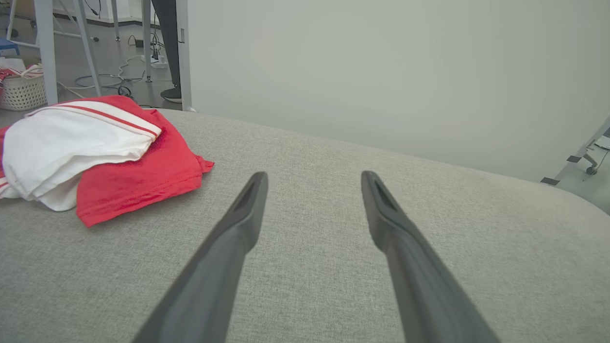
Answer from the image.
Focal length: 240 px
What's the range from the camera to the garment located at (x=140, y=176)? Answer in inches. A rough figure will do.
about 9 inches

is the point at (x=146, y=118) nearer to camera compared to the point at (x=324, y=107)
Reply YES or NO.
YES

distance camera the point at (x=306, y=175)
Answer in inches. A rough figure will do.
about 13 inches

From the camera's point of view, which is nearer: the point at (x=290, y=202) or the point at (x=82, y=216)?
the point at (x=82, y=216)

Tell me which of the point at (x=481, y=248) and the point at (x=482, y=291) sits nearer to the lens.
the point at (x=482, y=291)

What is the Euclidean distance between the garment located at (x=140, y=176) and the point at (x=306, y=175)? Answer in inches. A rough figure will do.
about 8 inches

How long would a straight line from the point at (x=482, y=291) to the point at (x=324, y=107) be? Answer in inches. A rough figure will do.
about 21 inches

